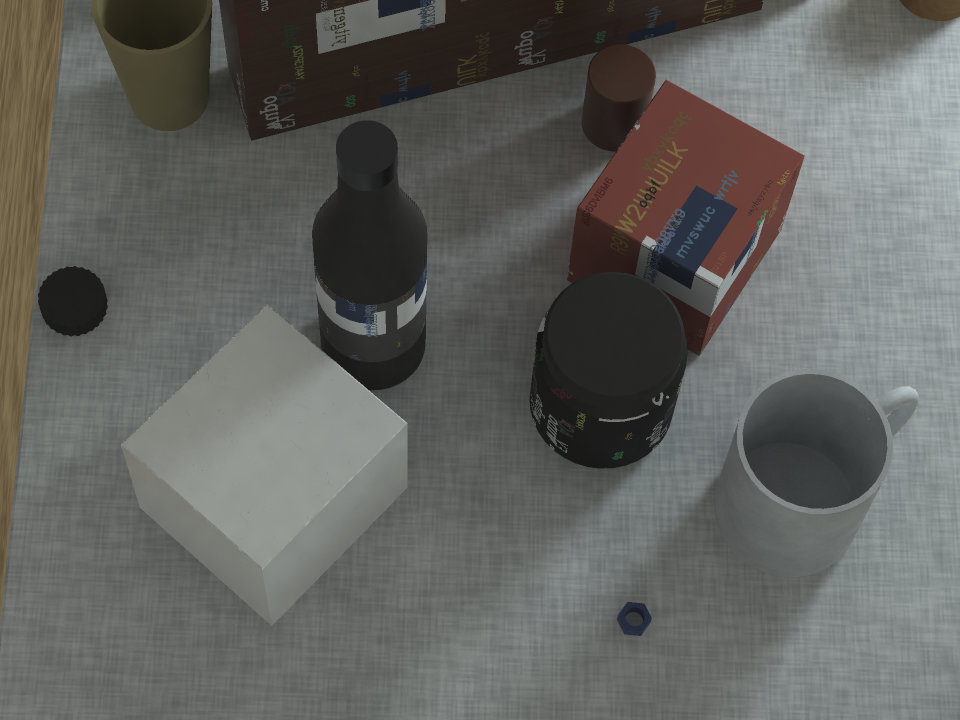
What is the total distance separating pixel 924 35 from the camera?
1455 mm

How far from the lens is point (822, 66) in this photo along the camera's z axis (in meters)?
1.444

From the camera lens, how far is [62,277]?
4.457 ft

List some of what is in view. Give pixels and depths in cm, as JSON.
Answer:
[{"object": "cup", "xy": [165, 73], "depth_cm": 133.9}, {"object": "bottle", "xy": [371, 263], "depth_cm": 121.2}]

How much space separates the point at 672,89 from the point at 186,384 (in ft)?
1.048

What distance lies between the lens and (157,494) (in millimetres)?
1256

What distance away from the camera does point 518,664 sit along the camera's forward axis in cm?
128.8

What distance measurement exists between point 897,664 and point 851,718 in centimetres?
4.1

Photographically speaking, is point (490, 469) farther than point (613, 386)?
Yes

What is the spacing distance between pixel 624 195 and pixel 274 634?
306 millimetres

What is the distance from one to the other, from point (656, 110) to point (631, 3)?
0.355 ft

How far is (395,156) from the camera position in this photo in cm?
114.9

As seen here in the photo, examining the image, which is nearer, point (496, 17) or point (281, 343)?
point (281, 343)

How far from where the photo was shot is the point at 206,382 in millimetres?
1244

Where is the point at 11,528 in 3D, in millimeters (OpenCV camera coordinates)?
(-259, 93, 1312)

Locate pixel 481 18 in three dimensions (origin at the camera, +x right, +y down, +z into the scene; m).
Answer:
(0.001, -0.196, 1.365)

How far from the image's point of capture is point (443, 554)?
51.64 inches
